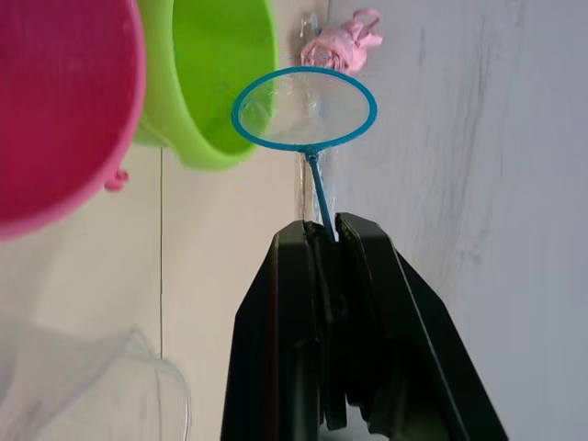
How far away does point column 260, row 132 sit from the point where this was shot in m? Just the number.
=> 0.176
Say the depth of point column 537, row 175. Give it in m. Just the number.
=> 0.520
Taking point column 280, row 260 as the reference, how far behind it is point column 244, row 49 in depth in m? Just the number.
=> 0.152
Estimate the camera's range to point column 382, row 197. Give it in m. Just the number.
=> 0.628
